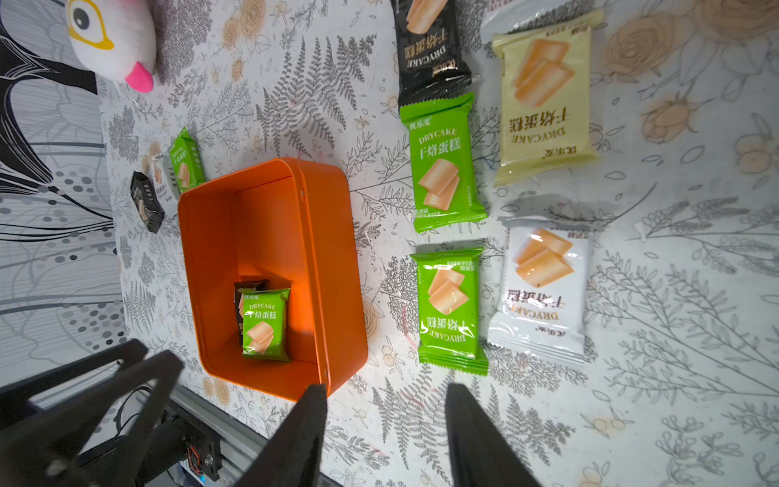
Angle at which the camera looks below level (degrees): 60 deg
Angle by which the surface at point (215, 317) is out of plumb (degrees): 0 deg
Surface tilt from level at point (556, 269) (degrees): 7 deg
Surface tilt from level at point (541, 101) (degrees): 2 deg
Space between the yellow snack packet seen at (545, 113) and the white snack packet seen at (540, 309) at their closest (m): 0.020m
